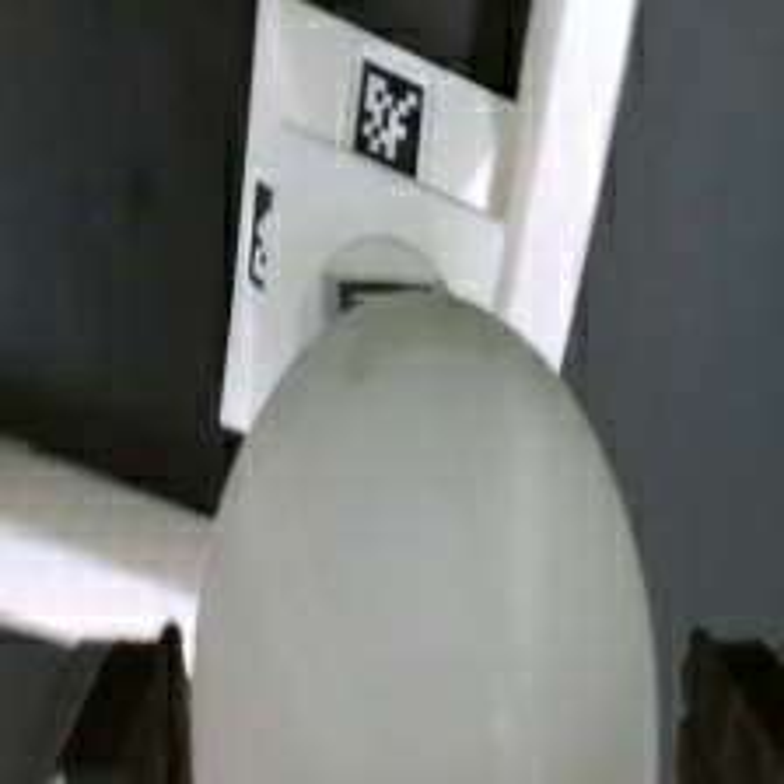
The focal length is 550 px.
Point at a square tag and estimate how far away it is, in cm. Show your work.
Pixel: (390, 113)
Edges: (359, 115), (422, 122)
Size in the image = √((422 - 359)² + (122 - 115)²) = 63 px
Real size ≈ 2.0 cm
Depth = focal length · real size / size in the image = 550 · 2.0 / 63 = 17.5 cm
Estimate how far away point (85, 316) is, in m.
0.19
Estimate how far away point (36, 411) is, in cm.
19.8
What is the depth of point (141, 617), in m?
0.18
